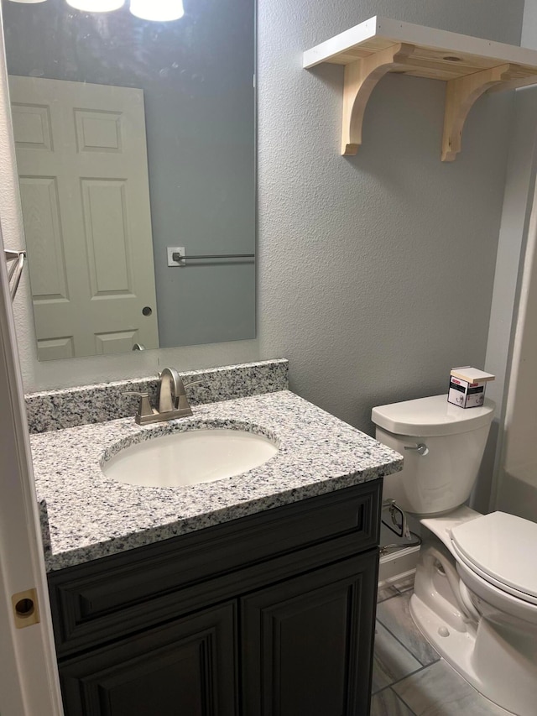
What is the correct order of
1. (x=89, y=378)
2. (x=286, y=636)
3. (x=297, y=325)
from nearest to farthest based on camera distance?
(x=286, y=636)
(x=89, y=378)
(x=297, y=325)

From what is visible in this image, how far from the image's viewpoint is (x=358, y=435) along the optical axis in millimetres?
1282

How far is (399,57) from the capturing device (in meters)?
1.31

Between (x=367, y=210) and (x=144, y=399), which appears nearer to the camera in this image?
(x=144, y=399)

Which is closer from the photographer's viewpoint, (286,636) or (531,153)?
(286,636)

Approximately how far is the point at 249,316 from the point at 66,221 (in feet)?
1.77

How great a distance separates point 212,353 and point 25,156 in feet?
2.17

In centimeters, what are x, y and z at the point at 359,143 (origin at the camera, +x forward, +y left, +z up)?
(153, -26, 60)

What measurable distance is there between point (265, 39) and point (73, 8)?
471mm

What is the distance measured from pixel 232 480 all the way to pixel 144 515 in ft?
0.64

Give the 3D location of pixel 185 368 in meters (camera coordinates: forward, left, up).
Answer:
(1.50, 0.23, -0.03)

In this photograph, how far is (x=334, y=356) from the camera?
5.63ft

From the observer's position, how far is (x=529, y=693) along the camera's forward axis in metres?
1.55

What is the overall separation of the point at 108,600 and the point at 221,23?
1.30 meters

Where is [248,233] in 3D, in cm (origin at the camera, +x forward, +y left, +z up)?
(148, 5, 34)

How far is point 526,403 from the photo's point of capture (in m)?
1.97

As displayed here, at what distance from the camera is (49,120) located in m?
1.19

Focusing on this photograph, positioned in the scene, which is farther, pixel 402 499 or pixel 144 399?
pixel 402 499

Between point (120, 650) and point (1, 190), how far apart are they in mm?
962

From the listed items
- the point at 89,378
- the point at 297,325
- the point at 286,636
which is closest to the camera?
the point at 286,636

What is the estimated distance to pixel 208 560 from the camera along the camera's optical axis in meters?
1.02

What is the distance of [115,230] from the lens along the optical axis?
131 cm

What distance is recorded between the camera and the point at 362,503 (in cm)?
118
